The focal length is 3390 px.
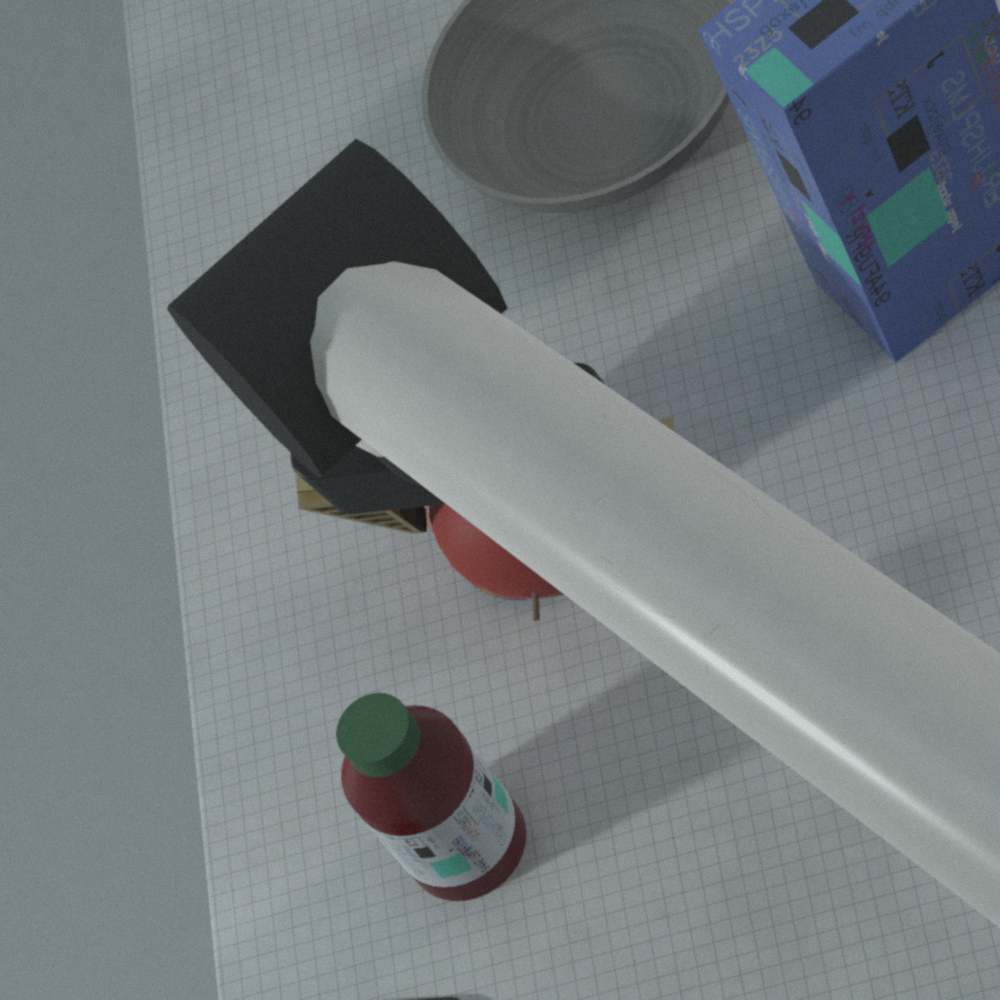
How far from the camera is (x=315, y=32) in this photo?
1.65 meters

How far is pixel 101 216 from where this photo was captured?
2.65 m

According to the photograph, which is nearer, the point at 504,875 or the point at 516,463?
the point at 516,463

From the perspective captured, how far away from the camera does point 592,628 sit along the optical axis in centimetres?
142.6

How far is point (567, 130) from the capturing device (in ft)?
5.12

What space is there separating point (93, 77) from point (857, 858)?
1.54 metres

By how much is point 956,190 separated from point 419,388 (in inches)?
19.08

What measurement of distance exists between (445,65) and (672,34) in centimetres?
10.6

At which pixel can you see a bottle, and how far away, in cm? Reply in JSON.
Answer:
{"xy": [429, 797], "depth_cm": 131.6}

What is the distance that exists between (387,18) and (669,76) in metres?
0.16

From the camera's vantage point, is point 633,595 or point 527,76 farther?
point 527,76

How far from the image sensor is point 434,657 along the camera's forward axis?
4.741ft

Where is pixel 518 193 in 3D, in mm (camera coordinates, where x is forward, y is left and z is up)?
(1535, -8, 139)

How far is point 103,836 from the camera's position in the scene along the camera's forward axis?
235.4 centimetres

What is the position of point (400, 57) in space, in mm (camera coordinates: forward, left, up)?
(1623, 48, 212)

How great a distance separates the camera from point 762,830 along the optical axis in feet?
4.43

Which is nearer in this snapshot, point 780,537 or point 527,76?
point 780,537

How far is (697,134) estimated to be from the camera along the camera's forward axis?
4.872 feet
